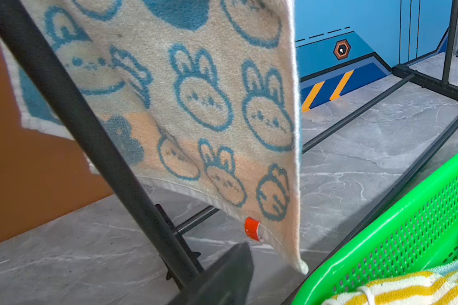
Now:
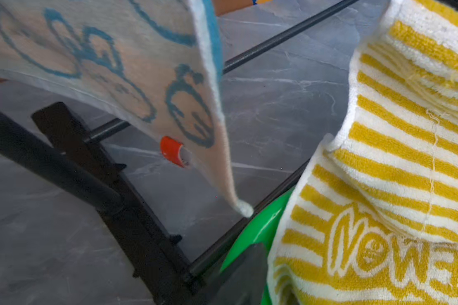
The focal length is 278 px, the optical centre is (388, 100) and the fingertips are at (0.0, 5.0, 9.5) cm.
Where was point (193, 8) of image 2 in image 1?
[295, 133]
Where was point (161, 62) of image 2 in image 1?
[261, 163]
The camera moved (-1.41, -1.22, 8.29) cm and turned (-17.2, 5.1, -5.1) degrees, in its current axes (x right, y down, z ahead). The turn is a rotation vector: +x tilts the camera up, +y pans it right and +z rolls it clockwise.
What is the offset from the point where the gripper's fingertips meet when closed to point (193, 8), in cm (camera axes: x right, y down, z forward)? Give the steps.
Same point in image 1: (295, 133)
Lens distortion: small
With the camera's turn undone = (295, 133) rotated by (17.2, -5.1, 5.1) degrees = (266, 38)
Parallax in x = 266 − 193 = 73 px
Pixels from centre = 266 − 388 = -122 px
Depth = (focal length × move right − pixels from centre × move ahead) ÷ parallax = (278 × (-1.41) − (-122) × 8.29) ÷ 73 = (-391.98 − (-1011.38)) ÷ 73 = 619.4 ÷ 73 = 8.5 cm
Right of the camera ≈ -6.0 cm
Down from the camera ≈ -2.6 cm
From the fingertips = (right, down, depth) − fingertips = (-6.0, -2.6, 8.5) − (0.0, 5.0, 9.5) = (-6.0, -7.6, -1.0) cm
If I closed now, would that point be between the fingertips? no
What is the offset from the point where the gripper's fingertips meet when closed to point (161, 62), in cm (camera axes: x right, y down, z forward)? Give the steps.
Same point in image 1: (261, 163)
Lens distortion: small
With the camera's turn undone = (261, 163) rotated by (17.2, -5.1, 5.1) degrees = (231, 66)
Parallax in x = 231 − 161 = 70 px
Pixels from centre = 231 − 388 = -157 px
Depth = (focal length × move right − pixels from centre × move ahead) ÷ parallax = (278 × (-1.41) − (-157) × 8.29) ÷ 70 = (-391.98 − (-1301.53)) ÷ 70 = 909.55 ÷ 70 = 13.0 cm
Right of the camera = (x − centre x) × depth ÷ focal length = (161 − 388) × 13.0 ÷ 278 = -10.6 cm
Down from the camera = (y − centre y) × depth ÷ focal length = (62 − 100) × 13.0 ÷ 278 = -1.8 cm
From the fingertips = (right, down, depth) − fingertips = (-10.6, -1.8, 13.0) − (0.0, 5.0, 9.5) = (-10.6, -6.8, 3.5) cm
If I closed now, would that point be between the fingertips? no
